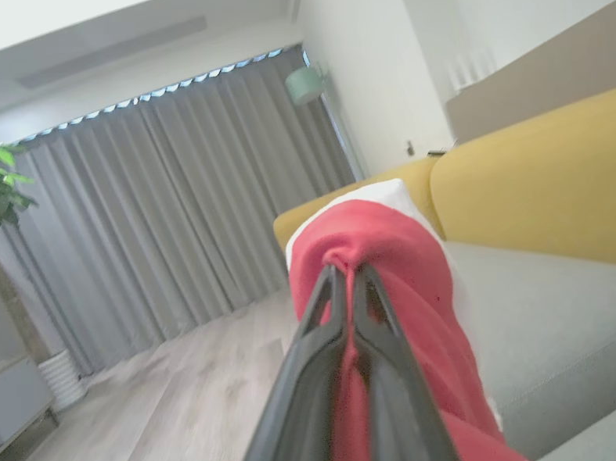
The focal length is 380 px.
> Which one's further back, the point at column 546, row 251 or the point at column 172, row 242?
point at column 172, row 242
> Give an estimate of the distance between the point at column 260, row 145 and the point at column 353, row 162. Report lengths in metres. Just the number.
0.86
> Taking depth into account, what's the distance between the point at column 546, row 251 and the point at column 191, row 441? Report lengths in metres. Just the number.
1.46
> distance camera the point at column 260, row 145
Report lengths in metres. Just the number.
3.54
